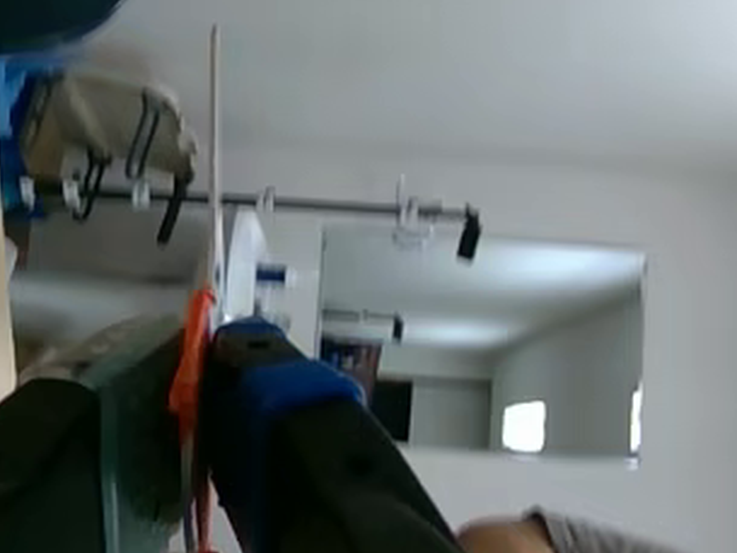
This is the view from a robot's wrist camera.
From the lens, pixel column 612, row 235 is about 268.9 centimeters away.
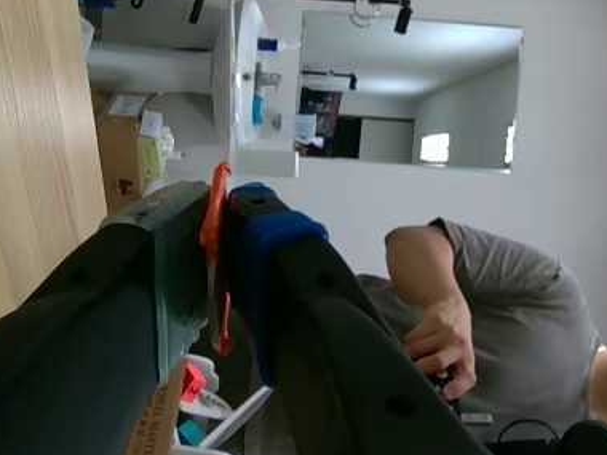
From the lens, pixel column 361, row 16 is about 237.5 centimeters away.
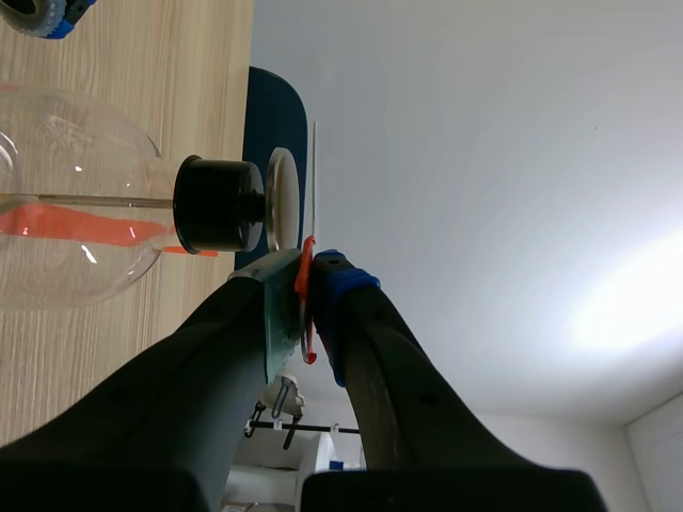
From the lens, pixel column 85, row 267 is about 15.4 centimeters away.
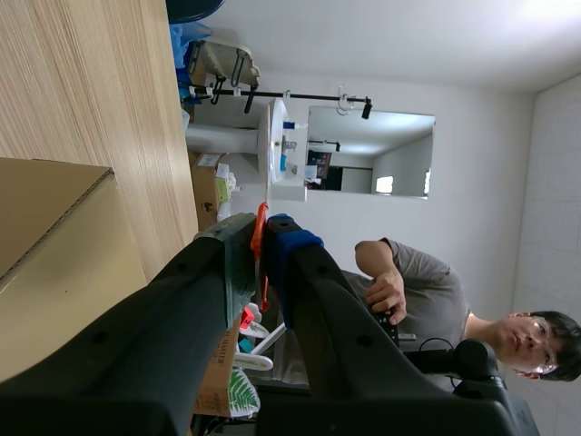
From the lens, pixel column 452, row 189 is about 255.3 centimeters away.
